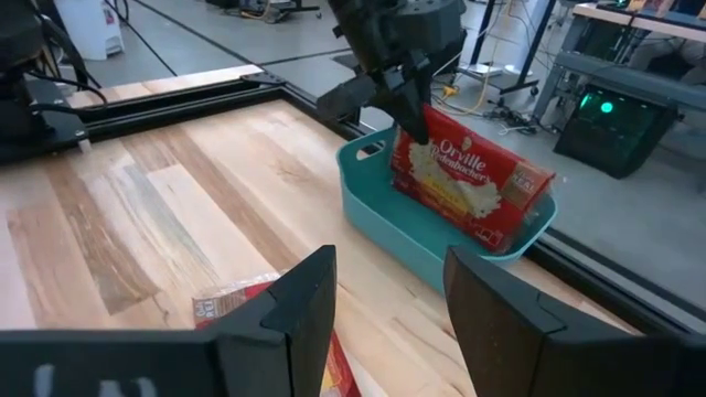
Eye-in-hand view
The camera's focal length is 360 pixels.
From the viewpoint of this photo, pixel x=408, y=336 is 30 cm away.
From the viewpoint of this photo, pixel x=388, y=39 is 33 cm away.
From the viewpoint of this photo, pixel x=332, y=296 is 10 cm away.
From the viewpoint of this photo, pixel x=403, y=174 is 44 cm away.
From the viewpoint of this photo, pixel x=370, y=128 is 57 cm away.
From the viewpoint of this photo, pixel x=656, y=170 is 235 cm away.
